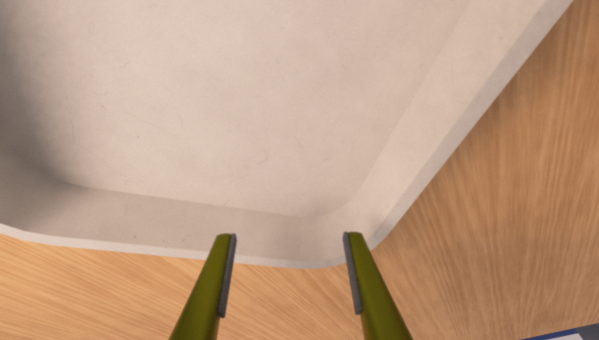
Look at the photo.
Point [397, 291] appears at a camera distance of 25.5 cm.
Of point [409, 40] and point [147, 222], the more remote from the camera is point [147, 222].
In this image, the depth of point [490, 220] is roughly 19.4 cm.
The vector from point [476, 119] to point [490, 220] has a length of 12.8 cm.
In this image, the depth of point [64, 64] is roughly 10.7 cm.
